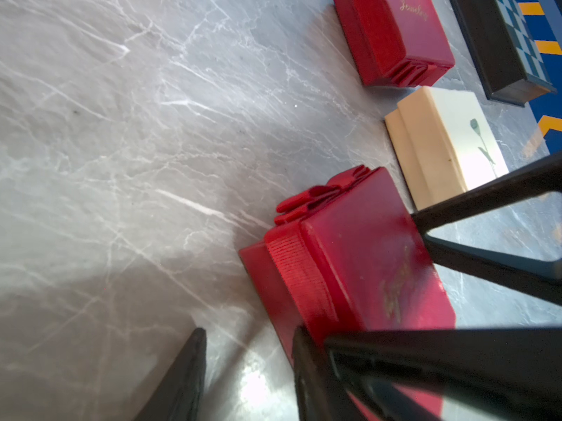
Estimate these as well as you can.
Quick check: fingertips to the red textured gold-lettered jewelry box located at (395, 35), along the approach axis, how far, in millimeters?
Roughly 138 mm.
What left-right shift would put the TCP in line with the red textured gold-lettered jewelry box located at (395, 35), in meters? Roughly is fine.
Right by 0.10 m.
